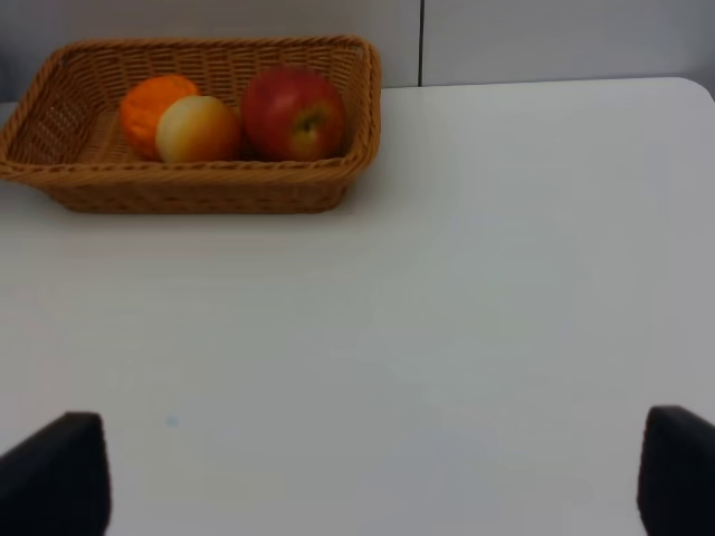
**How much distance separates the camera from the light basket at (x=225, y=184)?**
Looks like 499 mm.

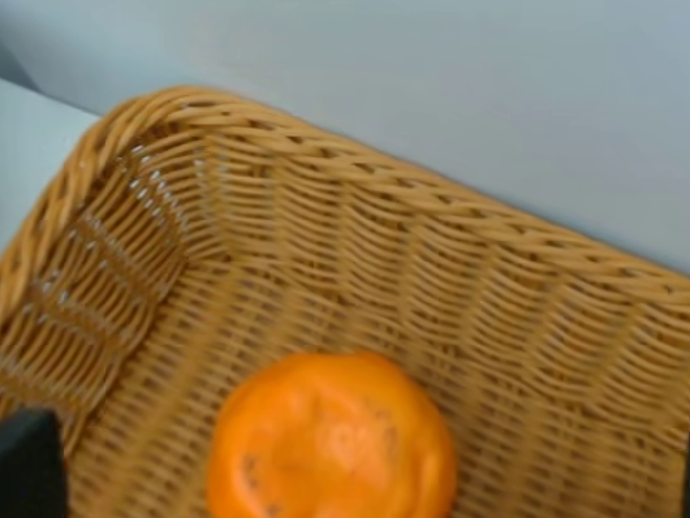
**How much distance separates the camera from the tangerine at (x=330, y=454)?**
Looks like 213 mm.

